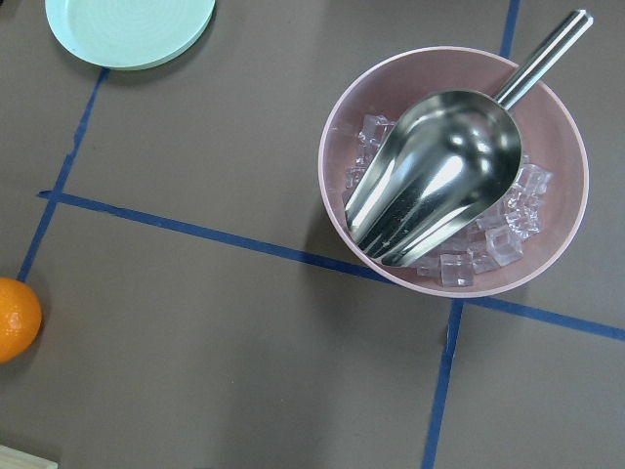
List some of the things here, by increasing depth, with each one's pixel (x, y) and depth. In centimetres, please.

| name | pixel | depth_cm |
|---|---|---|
| metal scoop | [449, 157] | 35.3 |
| clear ice cube | [503, 243] | 36.6 |
| clear ice cube | [456, 270] | 36.8 |
| clear ice cube | [425, 266] | 36.9 |
| clear ice cube | [482, 262] | 36.9 |
| pink bowl | [551, 137] | 37.0 |
| clear ice cube | [459, 241] | 37.1 |
| clear ice cube | [474, 234] | 37.1 |
| clear ice cube | [492, 217] | 37.3 |
| clear ice cube | [525, 222] | 37.3 |
| clear ice cube | [531, 179] | 38.0 |
| clear ice cube | [532, 201] | 38.0 |
| clear ice cube | [513, 199] | 38.0 |
| orange fruit | [20, 316] | 38.7 |
| clear ice cube | [354, 176] | 39.6 |
| clear ice cube | [376, 128] | 40.2 |
| clear ice cube | [366, 152] | 40.3 |
| light green plate | [119, 34] | 48.4 |

